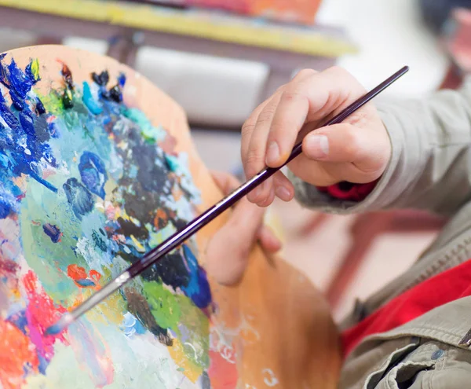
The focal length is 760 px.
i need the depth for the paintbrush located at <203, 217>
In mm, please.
473 millimeters
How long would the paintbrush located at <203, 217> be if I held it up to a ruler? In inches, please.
10.6 inches
